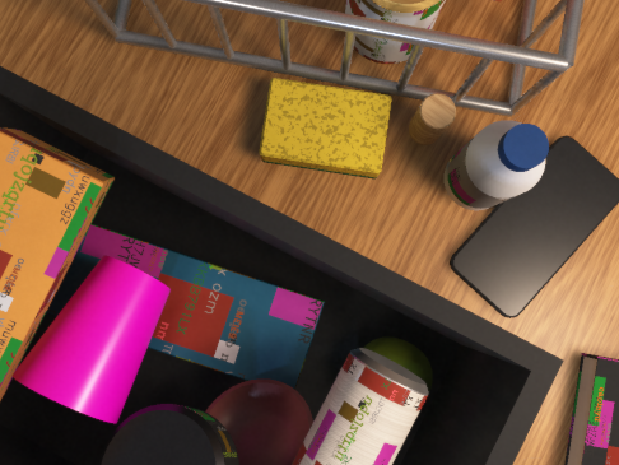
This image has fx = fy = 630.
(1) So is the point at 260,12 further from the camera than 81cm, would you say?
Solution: No.
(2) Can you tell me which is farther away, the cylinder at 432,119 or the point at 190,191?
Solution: The cylinder at 432,119.
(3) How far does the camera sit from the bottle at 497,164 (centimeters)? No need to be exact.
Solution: 43cm.
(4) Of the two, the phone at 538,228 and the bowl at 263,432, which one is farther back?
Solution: The phone.
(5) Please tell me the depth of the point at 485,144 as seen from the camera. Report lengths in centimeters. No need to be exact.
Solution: 44cm.
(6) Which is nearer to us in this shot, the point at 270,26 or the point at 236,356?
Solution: The point at 236,356.
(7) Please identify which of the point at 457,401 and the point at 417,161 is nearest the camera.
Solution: The point at 457,401.
